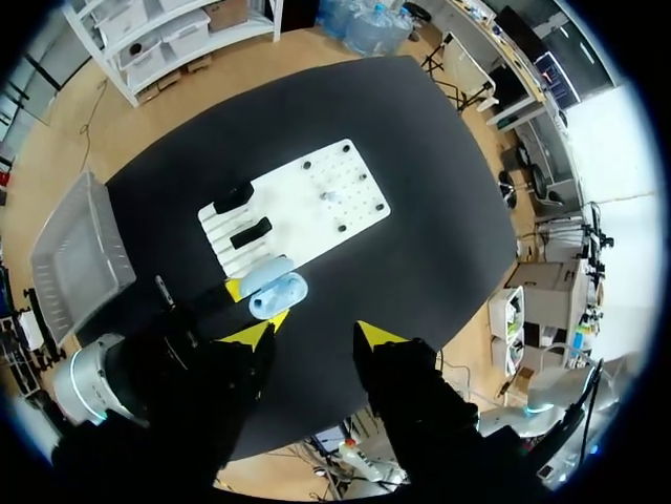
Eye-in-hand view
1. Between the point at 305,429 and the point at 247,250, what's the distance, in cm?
Approximately 38.4 cm
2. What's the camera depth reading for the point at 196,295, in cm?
Approximately 31.8 cm
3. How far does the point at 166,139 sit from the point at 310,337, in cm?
Approximately 45.7 cm
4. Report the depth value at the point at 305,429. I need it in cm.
Approximately 34.0 cm
